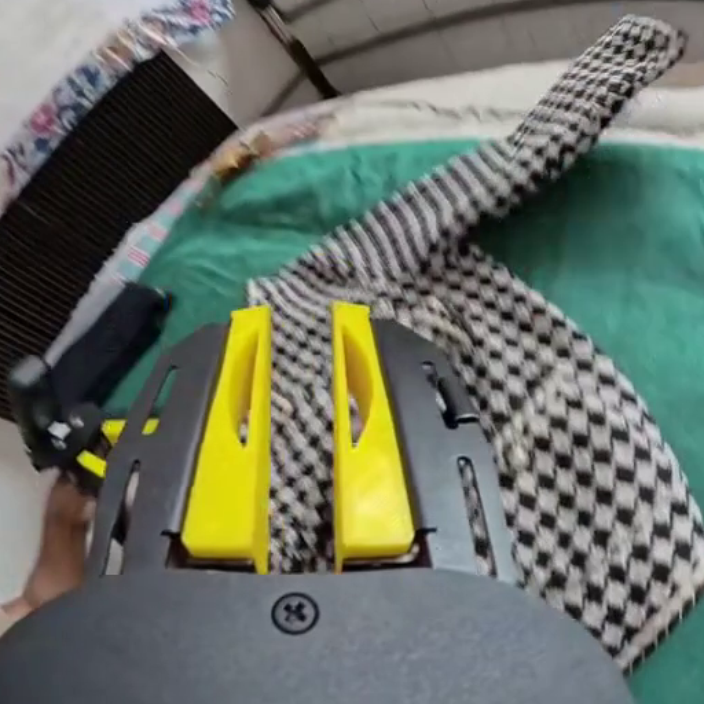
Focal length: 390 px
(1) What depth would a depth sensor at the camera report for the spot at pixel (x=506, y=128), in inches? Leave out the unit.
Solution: 19.1
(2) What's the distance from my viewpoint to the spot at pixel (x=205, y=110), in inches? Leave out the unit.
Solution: 43.8
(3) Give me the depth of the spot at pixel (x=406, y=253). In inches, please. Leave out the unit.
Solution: 17.0
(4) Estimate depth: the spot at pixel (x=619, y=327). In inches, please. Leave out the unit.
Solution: 12.0
